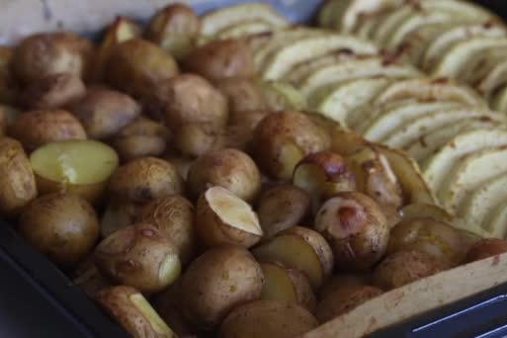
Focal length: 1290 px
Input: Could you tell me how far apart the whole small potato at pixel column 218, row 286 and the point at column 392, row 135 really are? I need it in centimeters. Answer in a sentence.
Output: The real-world distance between the whole small potato at pixel column 218, row 286 and the point at column 392, row 135 is approximately 25.3 centimeters.
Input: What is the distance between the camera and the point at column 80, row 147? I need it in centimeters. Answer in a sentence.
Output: Relative to the camera, the point at column 80, row 147 sits at a depth of 73.0 centimeters.
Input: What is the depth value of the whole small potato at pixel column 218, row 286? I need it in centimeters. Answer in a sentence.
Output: Measured from the camera, the whole small potato at pixel column 218, row 286 is 61.3 centimeters away.
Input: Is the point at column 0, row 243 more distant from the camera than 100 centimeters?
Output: No.
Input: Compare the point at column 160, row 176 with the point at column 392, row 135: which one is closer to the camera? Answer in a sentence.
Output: Comparing the point at column 160, row 176 with the point at column 392, row 135, the nearer to the camera is the point at column 160, row 176.
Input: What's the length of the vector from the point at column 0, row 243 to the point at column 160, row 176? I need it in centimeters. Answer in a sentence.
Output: The direct distance between the point at column 0, row 243 and the point at column 160, row 176 works out to 9.6 centimeters.
